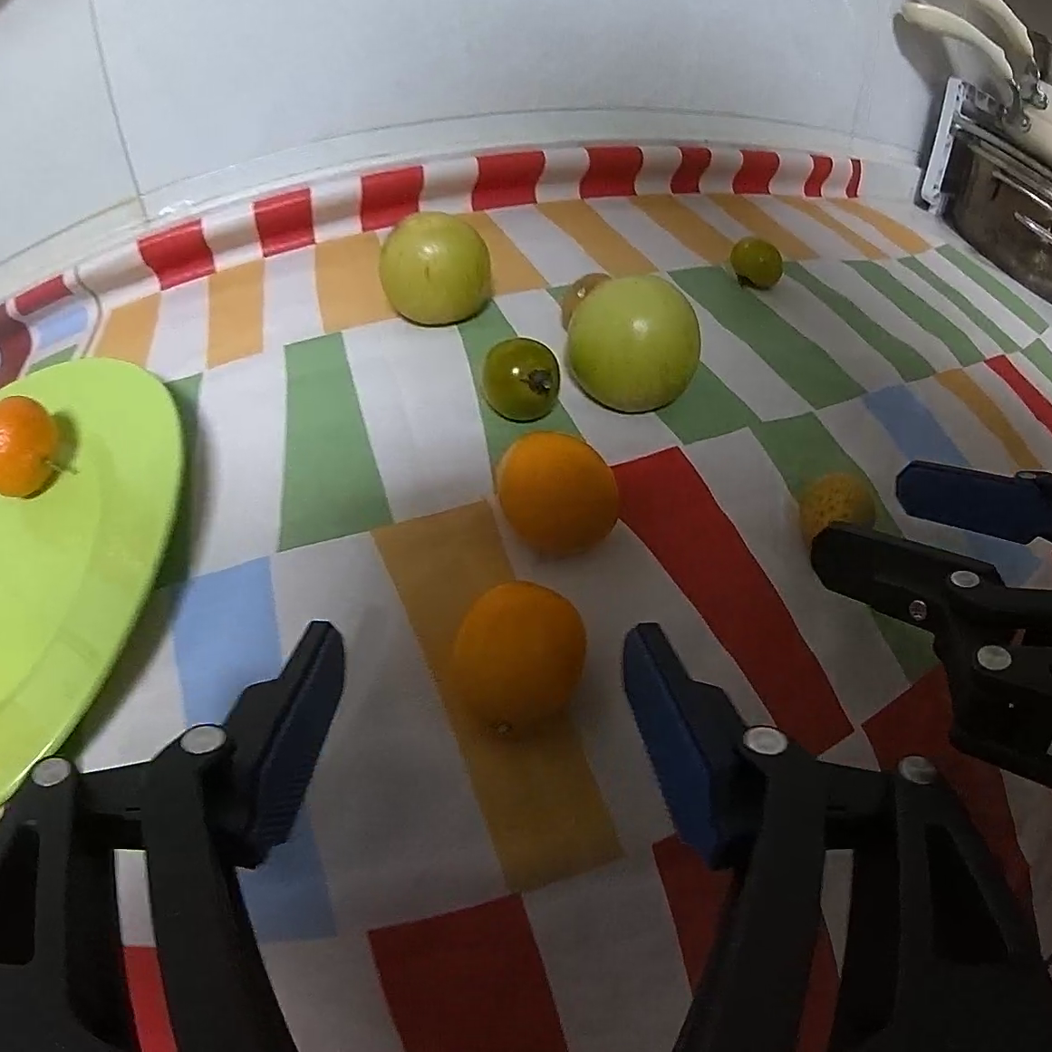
Give your best guess for how wide the orange at [520, 654] is. Tell me briefly.
Answer: The orange at [520, 654] measures 1.2 in across.
What distance separates the green plate at [62, 599] from the camera? Answer in a sentence.
Answer: The green plate at [62, 599] has a depth from the camera of 5.8 in.
For this image, determine the depth of the orange at [520, 654]. Tell me briefly.
Answer: The scene depth at the orange at [520, 654] is 4.5 in.
